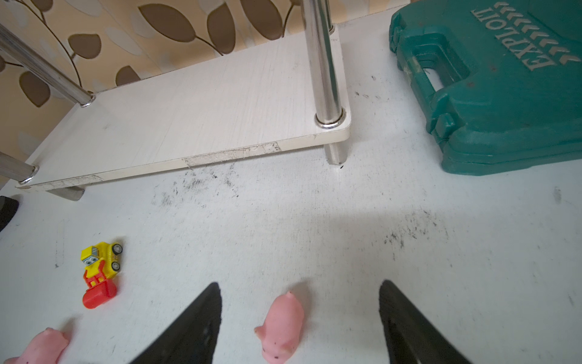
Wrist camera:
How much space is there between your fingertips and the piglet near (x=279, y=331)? approx. 3.8 in
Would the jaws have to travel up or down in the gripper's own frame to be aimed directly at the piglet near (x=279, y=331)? down
